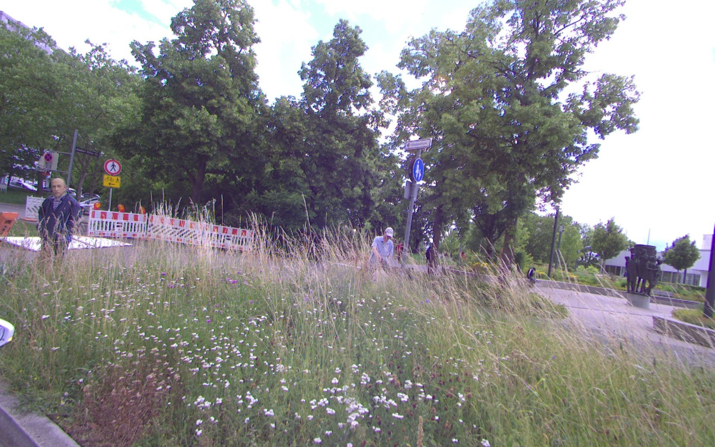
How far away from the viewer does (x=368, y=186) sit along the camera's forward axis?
1918 cm

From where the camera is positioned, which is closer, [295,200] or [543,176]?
[543,176]

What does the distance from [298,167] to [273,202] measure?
7.19ft

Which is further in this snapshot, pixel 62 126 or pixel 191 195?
pixel 62 126

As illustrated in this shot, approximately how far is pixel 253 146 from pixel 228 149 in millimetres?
1570

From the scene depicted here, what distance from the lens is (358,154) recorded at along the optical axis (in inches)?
770

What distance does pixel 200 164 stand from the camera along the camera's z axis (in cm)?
1839

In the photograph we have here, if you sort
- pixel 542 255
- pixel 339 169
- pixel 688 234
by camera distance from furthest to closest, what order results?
pixel 542 255 → pixel 688 234 → pixel 339 169

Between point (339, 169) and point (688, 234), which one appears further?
point (688, 234)

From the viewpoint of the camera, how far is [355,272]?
5.26m

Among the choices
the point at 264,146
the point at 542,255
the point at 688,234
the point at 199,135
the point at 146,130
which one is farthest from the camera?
the point at 542,255

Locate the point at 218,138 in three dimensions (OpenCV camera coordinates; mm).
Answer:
(-6223, -4018, 16217)

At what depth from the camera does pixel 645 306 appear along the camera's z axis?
20.2 meters

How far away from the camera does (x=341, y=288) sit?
18.3 feet

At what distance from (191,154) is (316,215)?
6.04 meters

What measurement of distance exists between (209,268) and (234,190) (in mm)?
16544

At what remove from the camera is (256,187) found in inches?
712

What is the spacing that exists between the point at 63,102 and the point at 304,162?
23.3m

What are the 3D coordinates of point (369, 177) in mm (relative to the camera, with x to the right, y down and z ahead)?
(521, -2745, 18806)

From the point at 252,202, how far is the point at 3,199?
2342 centimetres

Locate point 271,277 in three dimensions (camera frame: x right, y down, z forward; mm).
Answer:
(-1327, 636, 5570)

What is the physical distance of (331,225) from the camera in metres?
21.1

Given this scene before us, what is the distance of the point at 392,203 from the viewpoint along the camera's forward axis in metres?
43.2
